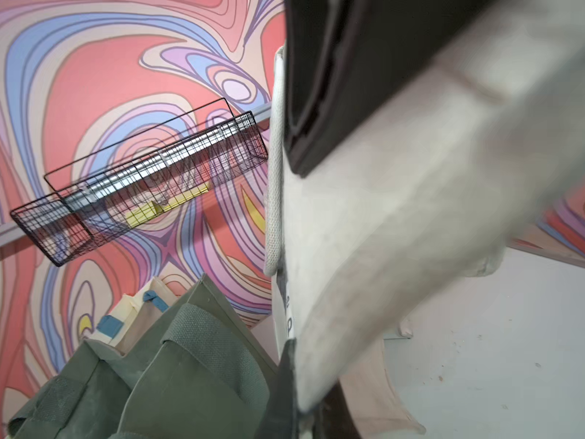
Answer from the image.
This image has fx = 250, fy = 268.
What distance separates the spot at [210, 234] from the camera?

Maybe 25.0 inches.

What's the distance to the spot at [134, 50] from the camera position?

About 20.4 inches.

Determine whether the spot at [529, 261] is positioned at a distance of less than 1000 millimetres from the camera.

yes

